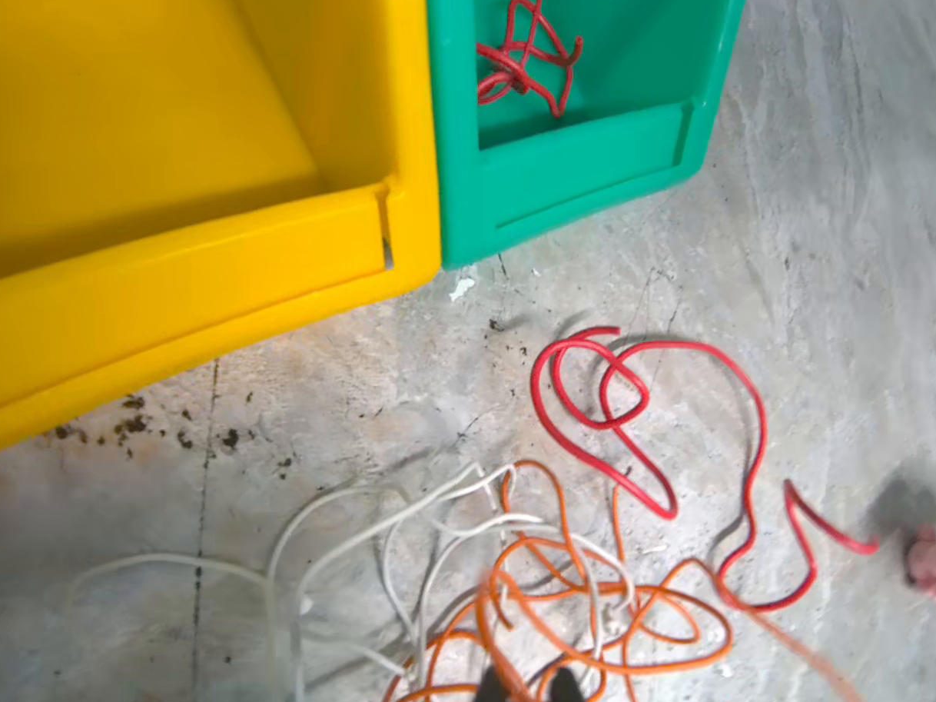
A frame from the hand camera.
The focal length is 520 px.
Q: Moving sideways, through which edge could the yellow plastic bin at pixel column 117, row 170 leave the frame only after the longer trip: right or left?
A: right
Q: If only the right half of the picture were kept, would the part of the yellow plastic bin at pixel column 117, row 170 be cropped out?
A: yes
